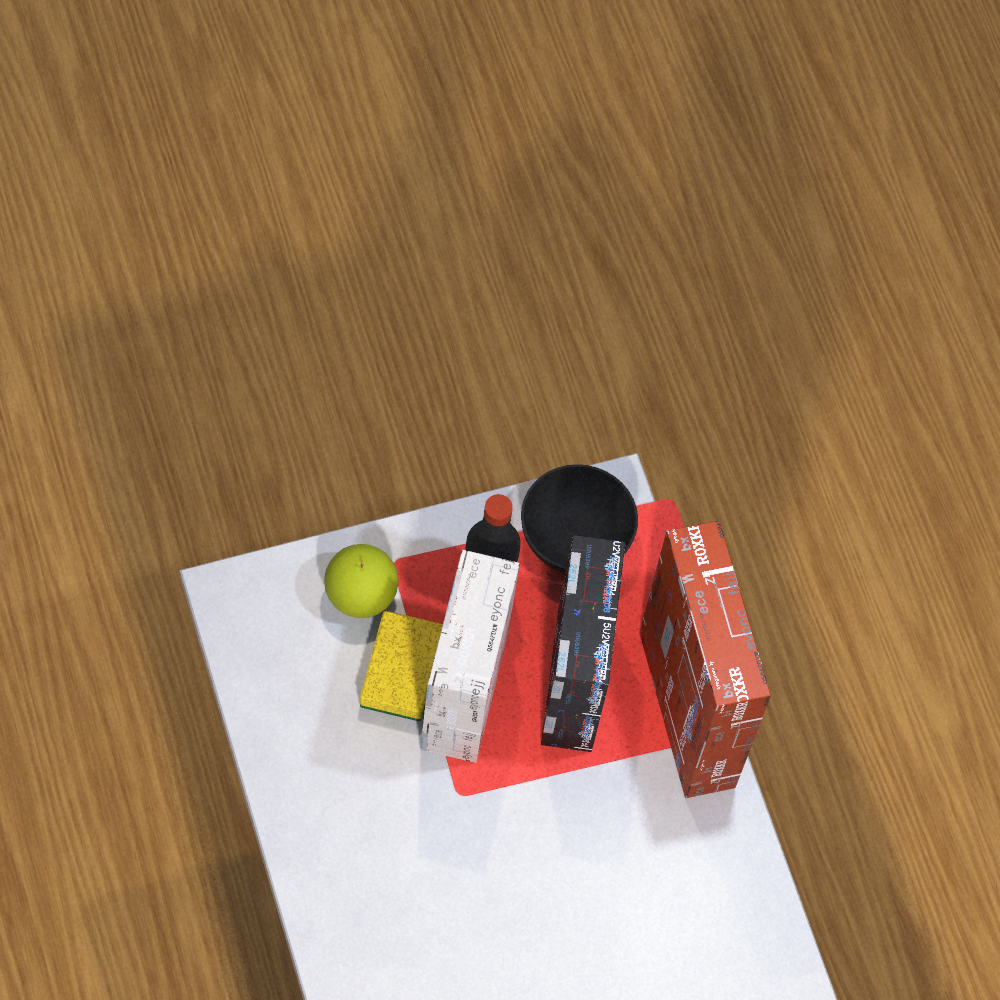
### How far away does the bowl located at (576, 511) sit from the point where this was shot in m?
3.53

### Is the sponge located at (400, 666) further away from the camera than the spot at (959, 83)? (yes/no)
no

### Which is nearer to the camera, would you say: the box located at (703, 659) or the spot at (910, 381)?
box located at (703, 659)

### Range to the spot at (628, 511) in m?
3.49

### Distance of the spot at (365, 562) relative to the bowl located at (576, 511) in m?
0.27

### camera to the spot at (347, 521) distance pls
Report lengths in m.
4.17

